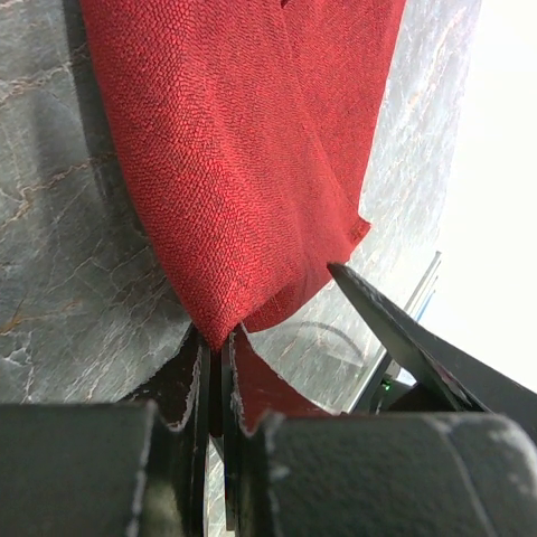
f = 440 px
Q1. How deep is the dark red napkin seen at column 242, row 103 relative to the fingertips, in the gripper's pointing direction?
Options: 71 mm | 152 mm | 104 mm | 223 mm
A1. 71 mm

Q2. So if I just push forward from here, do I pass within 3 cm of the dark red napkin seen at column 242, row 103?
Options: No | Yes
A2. No

